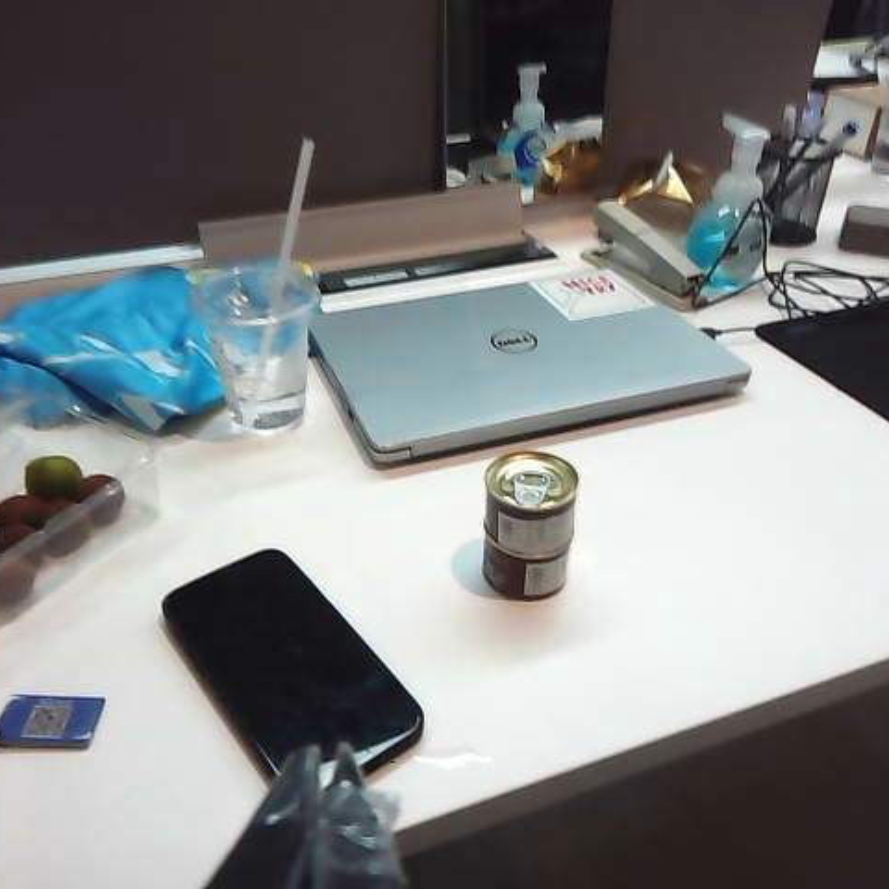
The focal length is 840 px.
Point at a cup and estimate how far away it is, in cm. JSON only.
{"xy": [256, 319], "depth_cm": 58.7}
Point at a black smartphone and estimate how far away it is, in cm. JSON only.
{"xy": [282, 662], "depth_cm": 45.7}
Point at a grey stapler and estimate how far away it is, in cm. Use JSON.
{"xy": [636, 249], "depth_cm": 86.6}
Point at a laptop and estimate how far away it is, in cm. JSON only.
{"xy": [454, 371], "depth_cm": 68.7}
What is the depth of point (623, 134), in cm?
99.8
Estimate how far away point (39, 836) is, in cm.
38.7
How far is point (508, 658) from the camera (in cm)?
47.2
